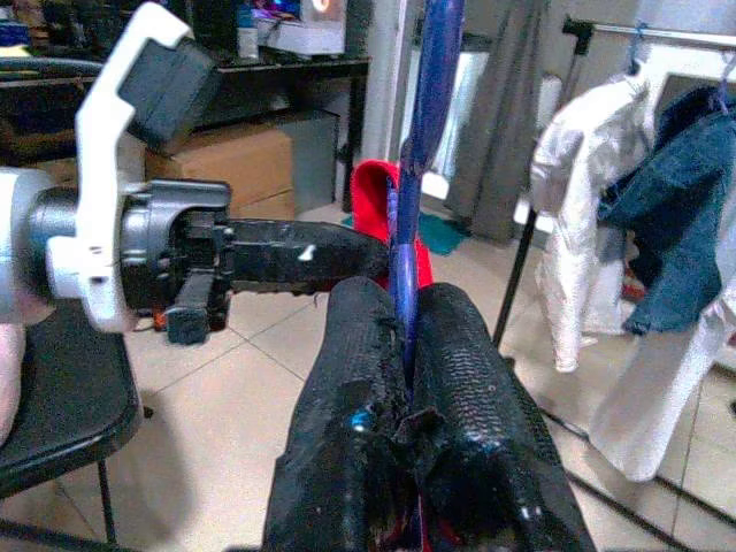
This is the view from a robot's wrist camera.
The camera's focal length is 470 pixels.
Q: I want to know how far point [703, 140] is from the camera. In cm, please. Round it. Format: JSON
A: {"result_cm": 64}
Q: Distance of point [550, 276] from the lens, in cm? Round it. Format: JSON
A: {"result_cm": 78}
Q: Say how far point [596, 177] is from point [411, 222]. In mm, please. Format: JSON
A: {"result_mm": 748}
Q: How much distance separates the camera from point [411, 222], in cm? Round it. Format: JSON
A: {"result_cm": 9}
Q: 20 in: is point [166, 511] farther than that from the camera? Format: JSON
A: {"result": true}
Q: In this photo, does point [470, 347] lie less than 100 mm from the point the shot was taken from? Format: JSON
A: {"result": true}
